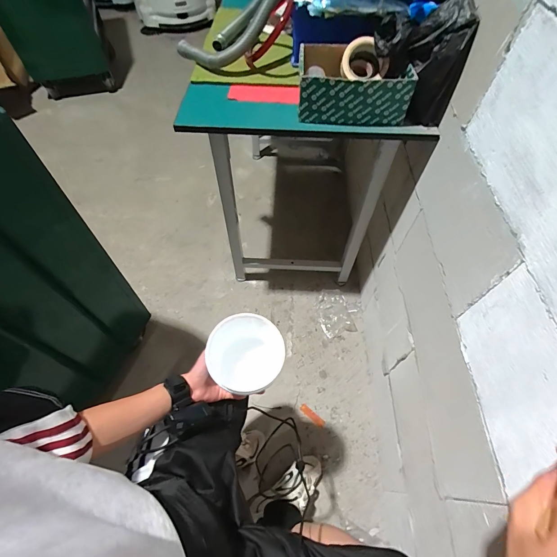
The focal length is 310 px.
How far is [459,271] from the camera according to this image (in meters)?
0.595

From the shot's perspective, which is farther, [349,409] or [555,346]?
[349,409]

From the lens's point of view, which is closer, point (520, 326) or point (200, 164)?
point (520, 326)

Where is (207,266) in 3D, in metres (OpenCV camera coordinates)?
(-0.292, -0.049, 1.292)

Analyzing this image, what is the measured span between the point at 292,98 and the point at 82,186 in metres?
1.195

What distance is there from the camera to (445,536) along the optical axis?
2.097 ft

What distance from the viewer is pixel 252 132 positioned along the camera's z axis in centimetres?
67.8

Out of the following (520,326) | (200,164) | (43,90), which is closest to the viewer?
(520,326)

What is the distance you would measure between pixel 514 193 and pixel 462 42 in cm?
32.8

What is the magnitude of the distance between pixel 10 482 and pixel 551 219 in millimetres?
633

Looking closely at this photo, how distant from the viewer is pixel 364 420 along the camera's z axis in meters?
1.044

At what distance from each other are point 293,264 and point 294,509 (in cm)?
75.9

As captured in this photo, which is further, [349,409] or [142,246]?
[142,246]

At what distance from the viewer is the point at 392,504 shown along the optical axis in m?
0.938

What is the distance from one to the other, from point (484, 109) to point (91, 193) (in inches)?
61.50

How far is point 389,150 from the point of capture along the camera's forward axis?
2.534 feet

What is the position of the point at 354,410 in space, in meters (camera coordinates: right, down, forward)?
(0.257, 0.447, 1.063)

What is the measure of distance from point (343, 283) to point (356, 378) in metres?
0.372

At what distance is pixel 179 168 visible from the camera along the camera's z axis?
1.508 metres

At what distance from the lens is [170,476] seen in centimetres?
49.5

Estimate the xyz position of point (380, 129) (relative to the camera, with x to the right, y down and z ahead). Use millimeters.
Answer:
(227, -331, 696)

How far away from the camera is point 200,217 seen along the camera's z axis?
1456mm

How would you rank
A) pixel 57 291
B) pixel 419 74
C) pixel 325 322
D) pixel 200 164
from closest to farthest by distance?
pixel 419 74, pixel 57 291, pixel 325 322, pixel 200 164
